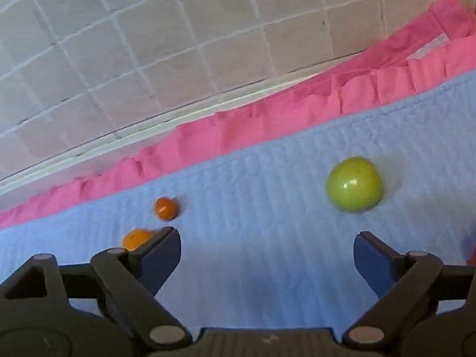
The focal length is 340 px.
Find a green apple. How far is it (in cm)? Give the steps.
Pixel: (354, 185)
Edges: (342, 162), (366, 210)
Apparent span = √((366 − 342)² + (210 − 162)²) = 54 px
Actual span ≈ 4.8 cm
Distance from the camera = focal length × actual span ÷ apparent span = 340 × 4.8 ÷ 54 = 30.2 cm
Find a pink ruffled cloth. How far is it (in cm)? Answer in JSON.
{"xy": [382, 76], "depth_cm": 38.2}
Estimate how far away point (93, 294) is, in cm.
8.1
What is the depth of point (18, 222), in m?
0.399
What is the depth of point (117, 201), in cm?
38.4
